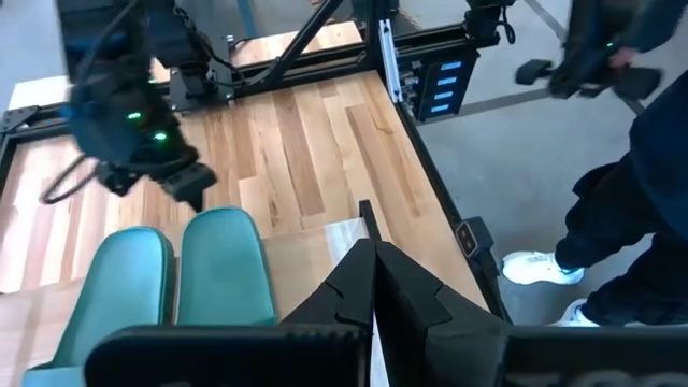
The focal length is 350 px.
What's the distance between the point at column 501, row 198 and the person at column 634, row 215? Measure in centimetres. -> Roughly 70.9 cm.
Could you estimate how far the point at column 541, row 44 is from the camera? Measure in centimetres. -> Roughly 205.2 cm.
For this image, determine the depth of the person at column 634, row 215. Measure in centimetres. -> Roughly 80.8 cm.
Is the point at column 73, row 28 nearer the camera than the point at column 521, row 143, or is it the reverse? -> The point at column 73, row 28.
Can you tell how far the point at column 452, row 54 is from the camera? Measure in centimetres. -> Roughly 74.6 cm.
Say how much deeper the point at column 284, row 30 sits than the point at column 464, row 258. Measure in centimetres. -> Roughly 162.3 cm.
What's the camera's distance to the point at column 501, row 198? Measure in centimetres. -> Roughly 151.5 cm.
